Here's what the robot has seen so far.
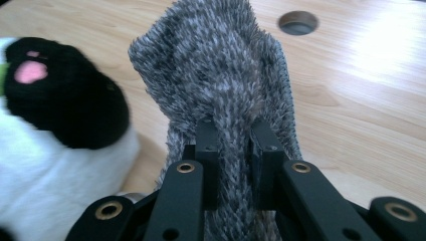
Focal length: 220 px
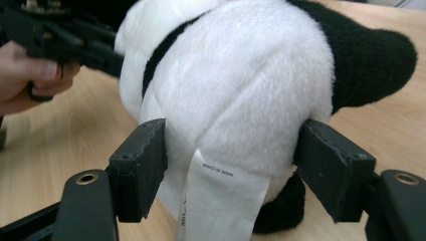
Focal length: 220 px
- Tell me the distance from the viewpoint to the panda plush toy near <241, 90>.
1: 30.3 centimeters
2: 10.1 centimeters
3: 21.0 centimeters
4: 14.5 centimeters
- 2
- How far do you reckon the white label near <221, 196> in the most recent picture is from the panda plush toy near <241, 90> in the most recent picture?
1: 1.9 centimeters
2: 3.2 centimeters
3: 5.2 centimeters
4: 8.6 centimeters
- 3
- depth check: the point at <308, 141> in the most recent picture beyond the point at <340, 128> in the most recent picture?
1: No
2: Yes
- 1
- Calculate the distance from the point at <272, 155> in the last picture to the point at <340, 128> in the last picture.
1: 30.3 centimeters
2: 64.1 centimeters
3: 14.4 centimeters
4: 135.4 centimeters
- 3
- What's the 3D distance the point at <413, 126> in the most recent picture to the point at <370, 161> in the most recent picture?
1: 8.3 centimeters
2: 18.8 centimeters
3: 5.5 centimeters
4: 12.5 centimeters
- 2
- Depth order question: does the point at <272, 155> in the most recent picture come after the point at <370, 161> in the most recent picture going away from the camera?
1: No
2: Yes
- 2
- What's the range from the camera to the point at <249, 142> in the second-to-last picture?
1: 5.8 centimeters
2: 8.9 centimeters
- 2
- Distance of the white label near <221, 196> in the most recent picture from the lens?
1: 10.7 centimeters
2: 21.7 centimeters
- 1
